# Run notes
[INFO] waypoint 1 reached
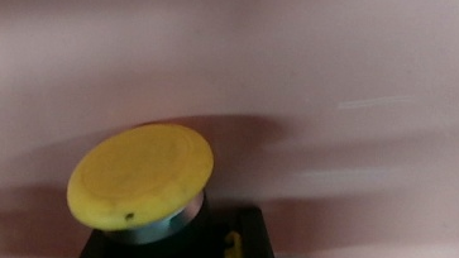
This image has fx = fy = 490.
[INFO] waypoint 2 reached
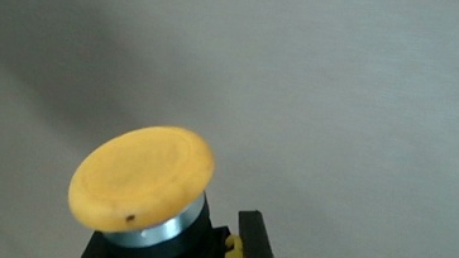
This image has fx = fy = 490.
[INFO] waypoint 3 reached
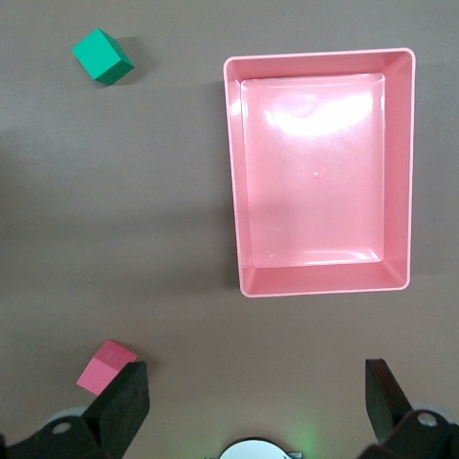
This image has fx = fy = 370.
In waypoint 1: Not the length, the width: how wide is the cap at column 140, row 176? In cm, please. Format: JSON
{"value_cm": 4}
